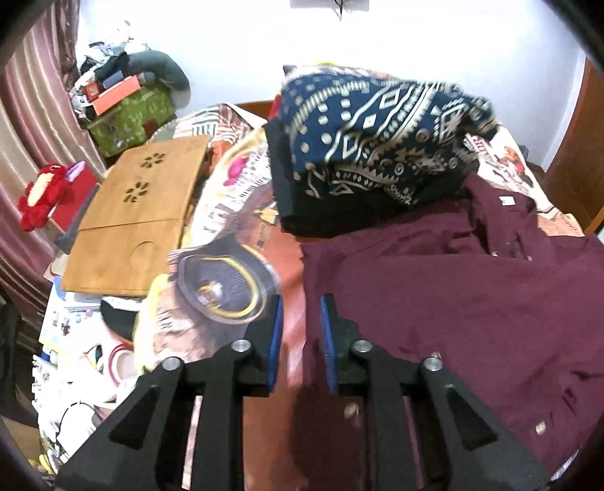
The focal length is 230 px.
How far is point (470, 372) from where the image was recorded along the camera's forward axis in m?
0.14

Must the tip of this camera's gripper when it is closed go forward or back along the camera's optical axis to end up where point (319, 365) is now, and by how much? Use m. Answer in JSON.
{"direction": "forward", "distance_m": 0.054}

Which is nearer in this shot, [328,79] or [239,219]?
[328,79]

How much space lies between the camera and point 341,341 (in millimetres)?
81

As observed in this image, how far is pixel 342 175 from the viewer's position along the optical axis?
18.6cm

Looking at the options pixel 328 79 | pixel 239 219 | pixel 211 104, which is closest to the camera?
pixel 328 79

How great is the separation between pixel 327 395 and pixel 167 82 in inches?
62.51

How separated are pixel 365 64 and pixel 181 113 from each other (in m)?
1.23

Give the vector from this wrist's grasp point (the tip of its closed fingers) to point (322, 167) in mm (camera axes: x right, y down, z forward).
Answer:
(16, -96, 45)

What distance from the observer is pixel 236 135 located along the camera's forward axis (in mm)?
714

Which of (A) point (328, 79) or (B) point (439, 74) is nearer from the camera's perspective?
(A) point (328, 79)

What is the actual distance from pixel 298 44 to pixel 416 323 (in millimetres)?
1380

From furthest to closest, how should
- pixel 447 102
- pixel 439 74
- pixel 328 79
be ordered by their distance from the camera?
pixel 439 74 → pixel 328 79 → pixel 447 102

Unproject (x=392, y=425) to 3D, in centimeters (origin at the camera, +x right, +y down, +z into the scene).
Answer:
(2.3, 4.6, 4.2)

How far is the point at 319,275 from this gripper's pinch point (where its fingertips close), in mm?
92

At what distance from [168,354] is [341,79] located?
34.8cm

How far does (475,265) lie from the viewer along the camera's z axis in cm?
19.8

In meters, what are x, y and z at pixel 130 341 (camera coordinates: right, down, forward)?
(-0.307, 0.172, 0.300)

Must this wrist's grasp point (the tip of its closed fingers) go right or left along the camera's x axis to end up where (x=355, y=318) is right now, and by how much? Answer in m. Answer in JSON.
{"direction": "right", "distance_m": 0.046}

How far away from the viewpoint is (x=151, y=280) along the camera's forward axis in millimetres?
339

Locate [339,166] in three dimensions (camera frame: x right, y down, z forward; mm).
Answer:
(29, -62, 177)

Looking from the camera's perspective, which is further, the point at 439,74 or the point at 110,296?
the point at 439,74

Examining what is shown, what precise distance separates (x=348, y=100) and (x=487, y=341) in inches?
10.10

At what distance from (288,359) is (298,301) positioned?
55 millimetres

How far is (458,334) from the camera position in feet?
0.56

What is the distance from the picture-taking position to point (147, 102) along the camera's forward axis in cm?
90.3

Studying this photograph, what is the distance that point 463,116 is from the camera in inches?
5.25
